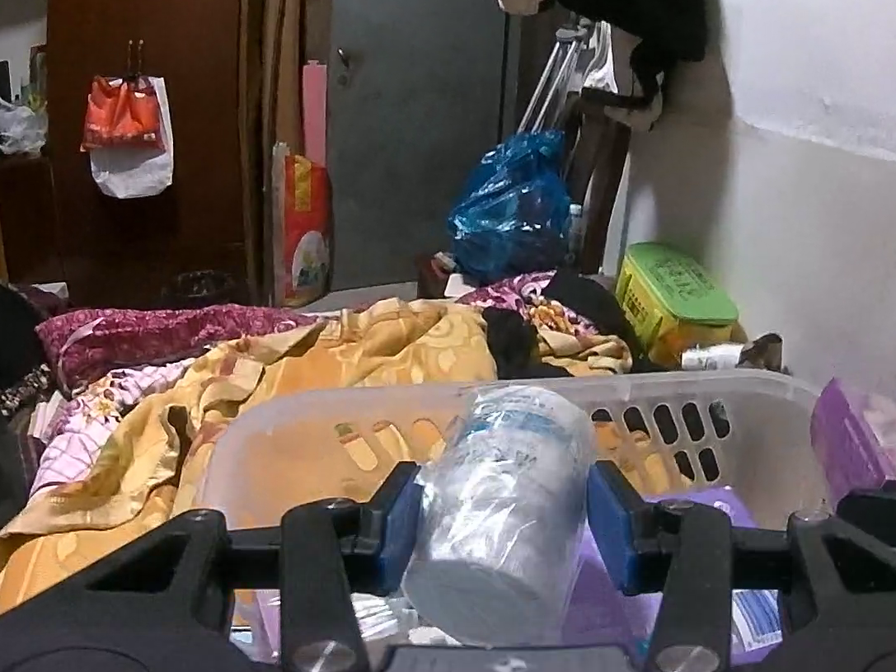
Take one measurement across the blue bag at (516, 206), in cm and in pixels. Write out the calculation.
Actual size ≈ 30.4 cm
Edge pixels: (451, 213), (569, 202)
Apparent size = √((569 - 451)² + (213 - 202)²) = 119 px
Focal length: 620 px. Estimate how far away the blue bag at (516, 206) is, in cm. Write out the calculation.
Depth = focal length · actual size / apparent size = 620 · 30.4 / 119 = 158.4 cm
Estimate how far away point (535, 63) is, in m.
2.35
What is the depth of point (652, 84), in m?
1.25
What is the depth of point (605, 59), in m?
1.33
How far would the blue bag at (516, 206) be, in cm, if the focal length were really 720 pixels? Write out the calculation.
Depth = focal length · actual size / apparent size = 720 · 30.4 / 119 = 183.9 cm
